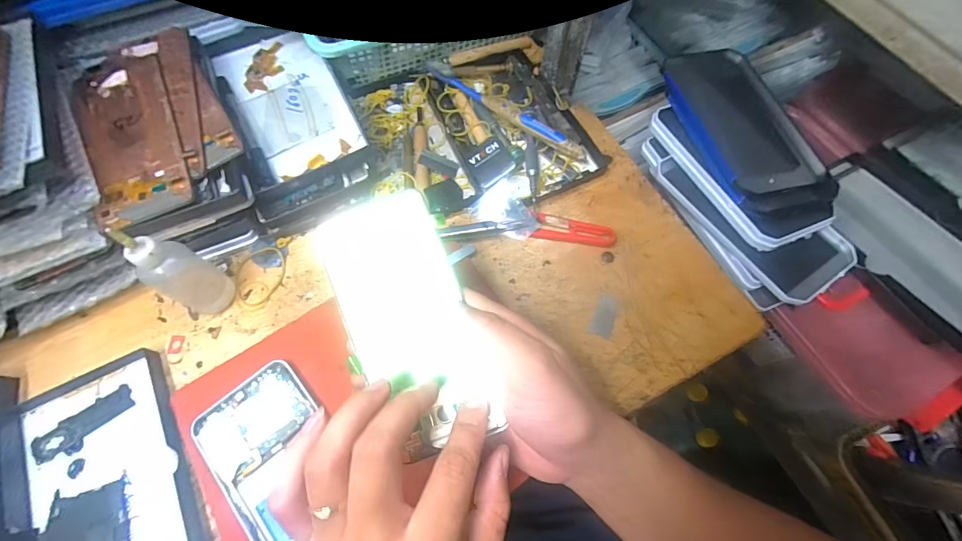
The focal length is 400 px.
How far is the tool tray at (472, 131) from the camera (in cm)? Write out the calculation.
Edges: (335, 69), (609, 163)
Actual span: about 28.7 cm
Apparent span = sqrt((609 - 335)^2 + (163 - 69)^2) = 290 px
Depth = focal length * actual span / apparent span = 400 * 28.7 / 290 = 39.6 cm
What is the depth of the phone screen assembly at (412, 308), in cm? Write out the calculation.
Edges: (364, 203), (445, 444)
Actual span: about 15.8 cm
Apparent span = sqrt((445 - 364)^2 + (444 - 203)^2) = 254 px
Depth = focal length * actual span / apparent span = 400 * 15.8 / 254 = 24.9 cm
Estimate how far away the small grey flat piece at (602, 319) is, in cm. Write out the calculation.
Edges: (613, 296), (598, 336)
Actual span: about 3.6 cm
Apparent span = sqrt((613 - 598)^2 + (336 - 296)^2) = 43 px
Depth = focal length * actual span / apparent span = 400 * 3.6 / 43 = 33.5 cm
